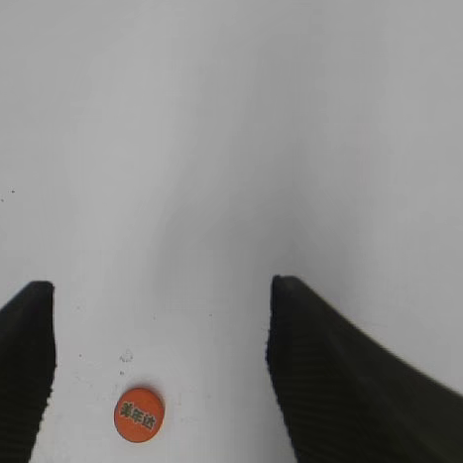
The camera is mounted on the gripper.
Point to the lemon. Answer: Not in the image
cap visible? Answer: Yes
